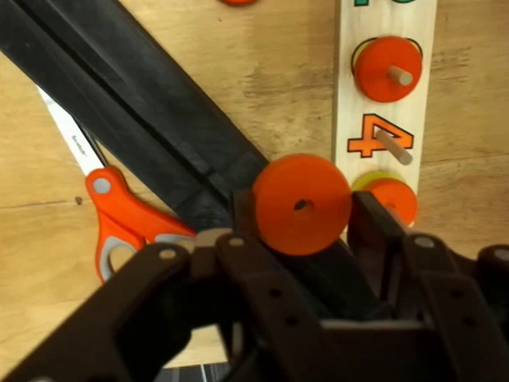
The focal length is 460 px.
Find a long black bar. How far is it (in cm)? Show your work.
Position in the image: (117, 57)
Edge pixels: (42, 88), (120, 3)
Size in pixels = √((120 − 42)² + (88 − 3)²) = 115 px
Physical size ≈ 6.5 cm
Distance = focal length × physical size / size in pixels = 460 × 6.5 / 115 = 26.0 cm
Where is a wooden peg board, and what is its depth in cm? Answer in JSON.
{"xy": [378, 16], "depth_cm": 25.7}
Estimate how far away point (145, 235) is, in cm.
30.7
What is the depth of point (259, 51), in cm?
27.4
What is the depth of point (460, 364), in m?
0.075
